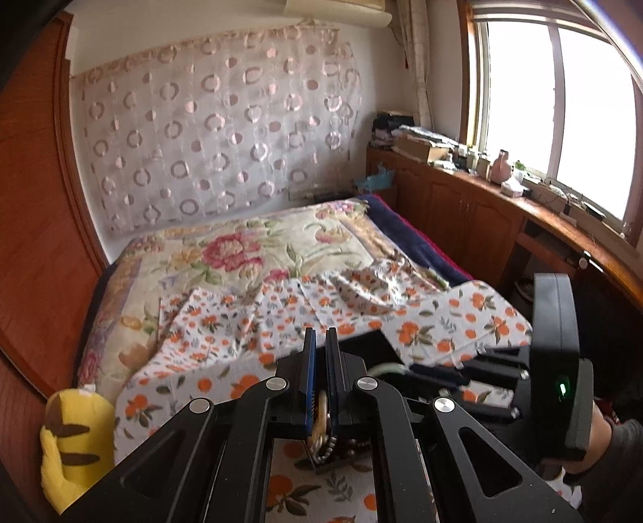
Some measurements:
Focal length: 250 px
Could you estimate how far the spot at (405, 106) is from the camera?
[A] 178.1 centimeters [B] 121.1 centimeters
[A] 178.1 centimeters
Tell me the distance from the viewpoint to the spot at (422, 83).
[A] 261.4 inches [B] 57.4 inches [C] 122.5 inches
[B] 57.4 inches
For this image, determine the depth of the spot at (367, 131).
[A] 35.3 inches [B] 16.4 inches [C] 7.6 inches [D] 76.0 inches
[D] 76.0 inches
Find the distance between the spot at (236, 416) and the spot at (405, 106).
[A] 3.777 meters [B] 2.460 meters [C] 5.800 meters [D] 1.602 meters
[B] 2.460 meters
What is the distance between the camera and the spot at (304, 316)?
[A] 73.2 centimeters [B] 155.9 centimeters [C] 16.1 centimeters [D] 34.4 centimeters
[A] 73.2 centimeters
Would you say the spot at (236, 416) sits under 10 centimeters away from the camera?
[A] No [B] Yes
[B] Yes
